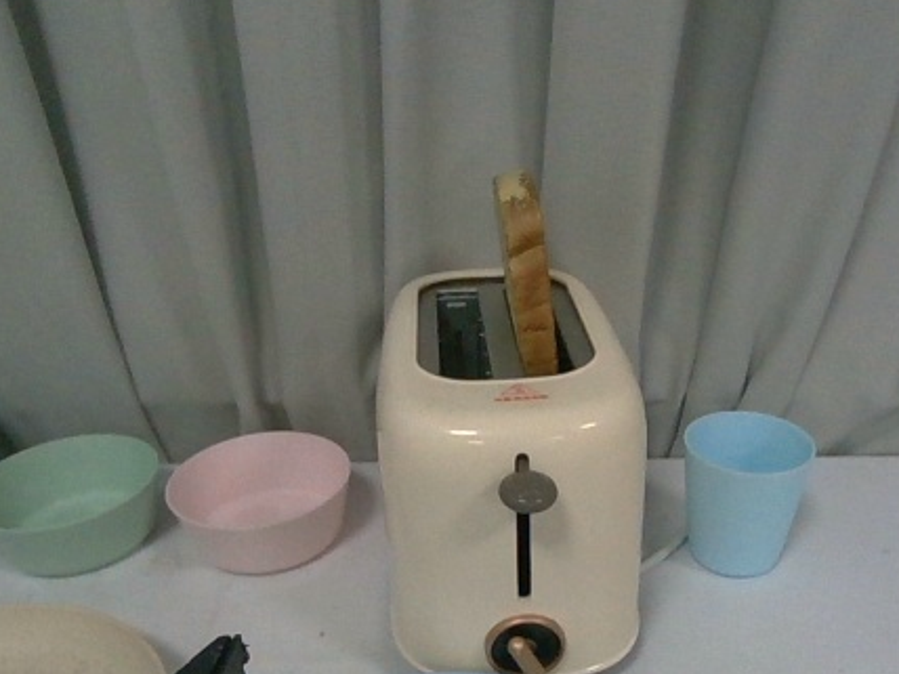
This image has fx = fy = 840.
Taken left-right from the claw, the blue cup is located 14.3 cm right.
